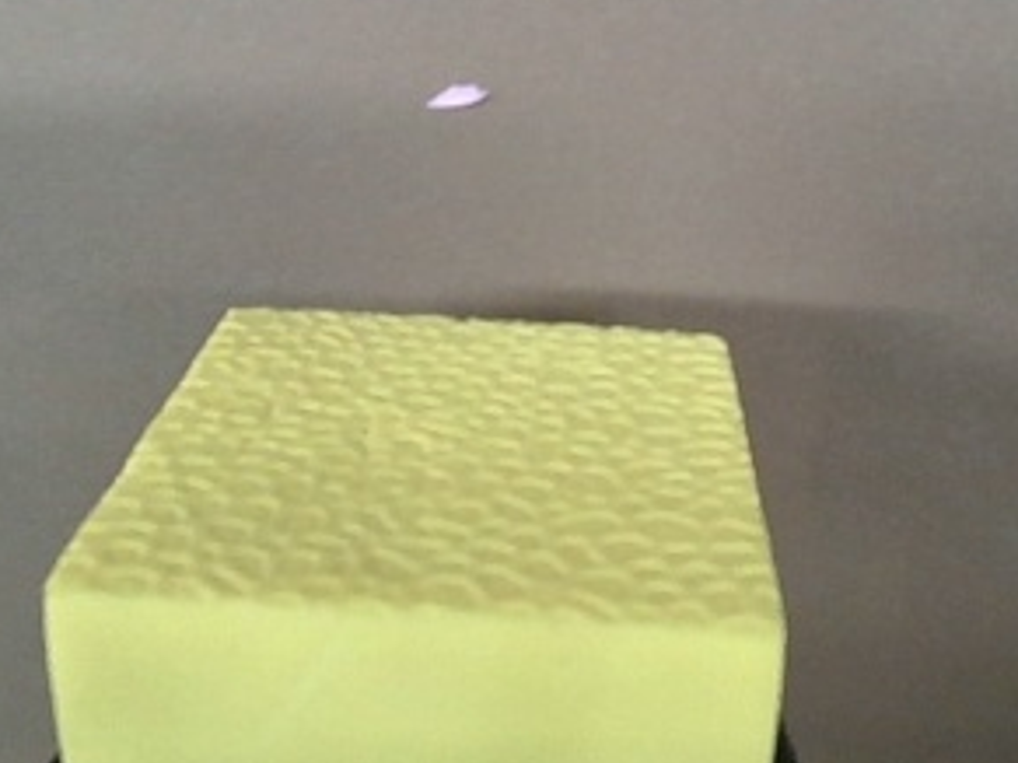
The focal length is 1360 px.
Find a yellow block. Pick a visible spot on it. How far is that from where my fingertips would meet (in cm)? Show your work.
Where the fingertips would meet: pixel (447, 755), depth ≈ 16.4 cm
Yellow block: pixel (418, 621), depth ≈ 10.5 cm
Forward = object depth − fingertip depth = 10.5 − 16.4 = -5.9 cm
Right of the fingertips ≈ 0.2 cm
Down from the fingertips ≈ -3.3 cm
Distance = √(forward² + right² + down²) = √((-5.9)² + 0.2² + (-3.3)²) = 6.8 cm
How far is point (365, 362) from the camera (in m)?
0.15
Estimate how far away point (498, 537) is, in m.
0.12
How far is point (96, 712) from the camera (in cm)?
11.0
